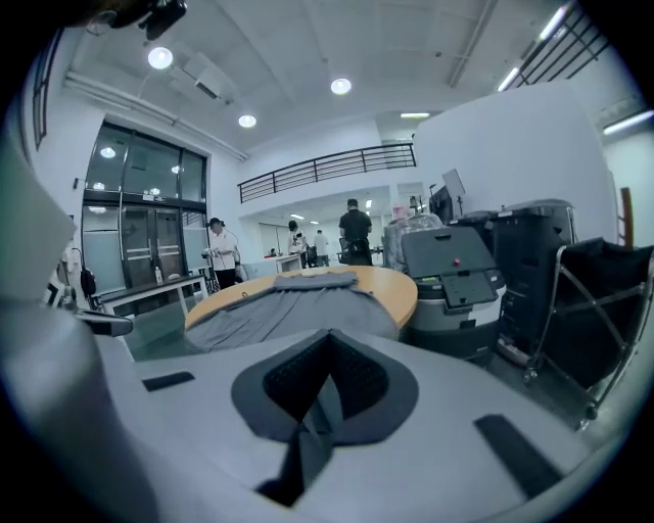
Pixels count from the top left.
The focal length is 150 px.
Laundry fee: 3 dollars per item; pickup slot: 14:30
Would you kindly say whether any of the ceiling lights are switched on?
Yes, several of the ceiling lights are on.
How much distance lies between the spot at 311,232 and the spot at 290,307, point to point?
Around 7.91 m
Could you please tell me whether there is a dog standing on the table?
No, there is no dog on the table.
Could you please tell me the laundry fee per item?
3 dollars per item
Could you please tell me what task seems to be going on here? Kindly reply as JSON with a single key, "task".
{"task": "handling a grey garment or cloth laid out on a round table"}
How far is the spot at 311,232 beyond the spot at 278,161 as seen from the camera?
Around 3.39 m
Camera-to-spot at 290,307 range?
Around 0.46 m
